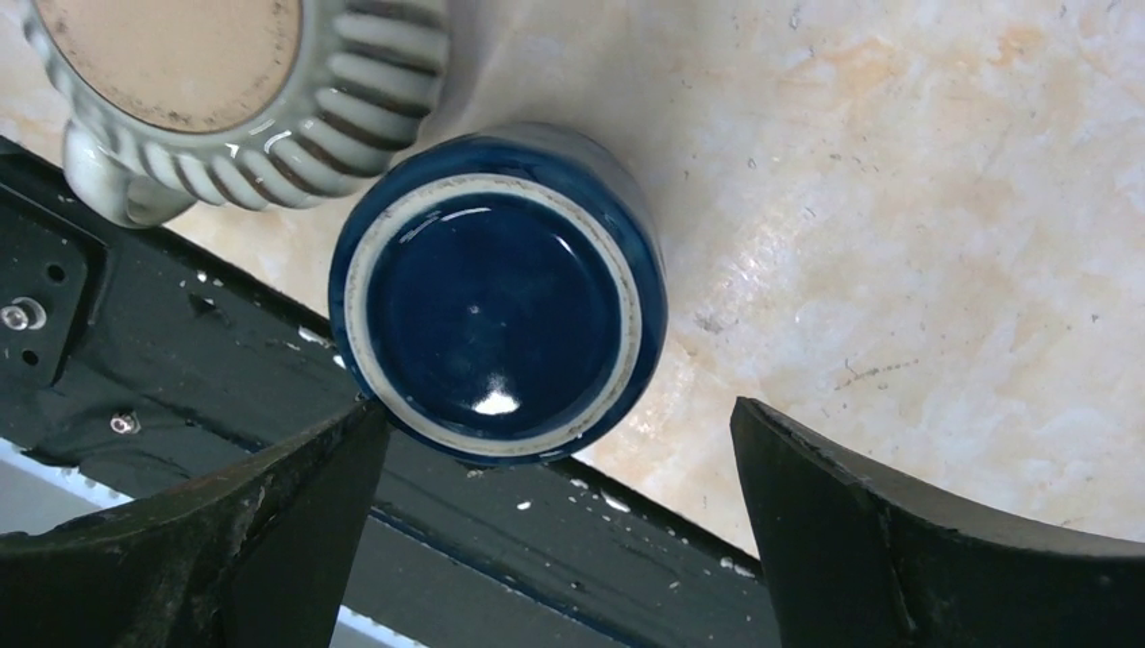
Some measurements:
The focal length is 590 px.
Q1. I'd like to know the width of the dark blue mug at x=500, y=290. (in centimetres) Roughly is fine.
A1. 8 cm

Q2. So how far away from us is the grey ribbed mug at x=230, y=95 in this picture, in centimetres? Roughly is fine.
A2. 13 cm

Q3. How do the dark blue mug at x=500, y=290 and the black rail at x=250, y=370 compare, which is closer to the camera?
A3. the dark blue mug

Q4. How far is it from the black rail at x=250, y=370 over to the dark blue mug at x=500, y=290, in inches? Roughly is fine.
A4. 6 in

